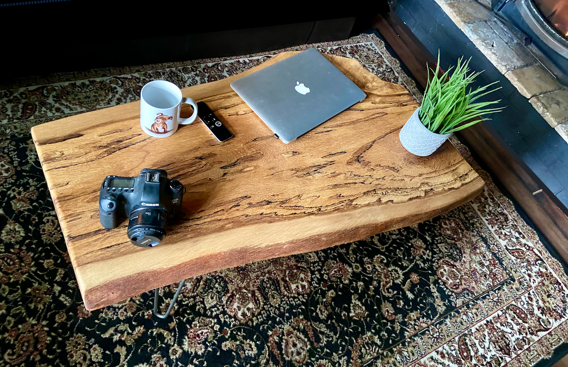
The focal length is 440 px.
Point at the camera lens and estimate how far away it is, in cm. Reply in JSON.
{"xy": [147, 226], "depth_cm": 69.0}
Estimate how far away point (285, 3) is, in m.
1.373
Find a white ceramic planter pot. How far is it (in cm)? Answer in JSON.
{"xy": [420, 137], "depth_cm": 93.3}
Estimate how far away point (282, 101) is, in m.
0.952
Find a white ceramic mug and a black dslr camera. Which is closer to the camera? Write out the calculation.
White ceramic mug: pixel (163, 108), depth ≈ 83.2 cm
Black dslr camera: pixel (141, 204), depth ≈ 70.6 cm
Compare the depths: 70.6 < 83.2
Answer: black dslr camera
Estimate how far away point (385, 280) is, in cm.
120.9
